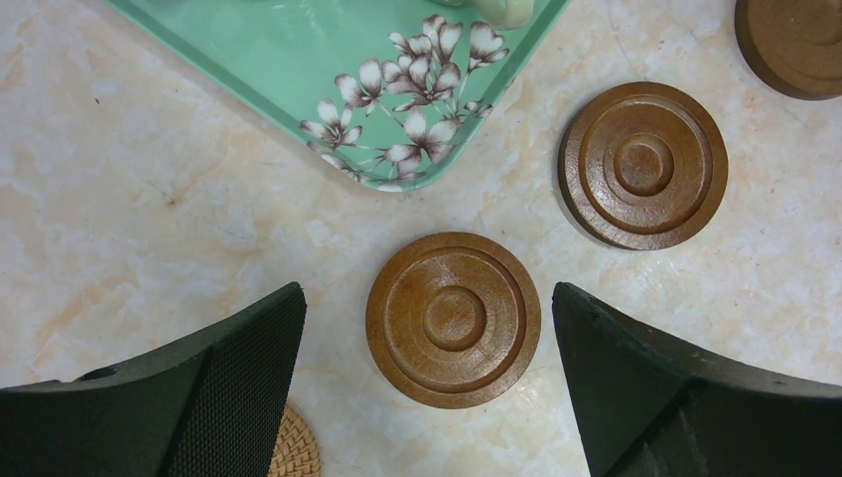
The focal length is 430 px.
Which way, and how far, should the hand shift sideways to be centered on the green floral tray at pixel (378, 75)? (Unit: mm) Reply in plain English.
Roughly 32 mm to the left for the green floral tray.
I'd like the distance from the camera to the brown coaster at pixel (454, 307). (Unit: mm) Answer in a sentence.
It's roughly 271 mm from the lens.
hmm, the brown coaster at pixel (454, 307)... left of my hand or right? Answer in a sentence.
Pretty sure it's right.
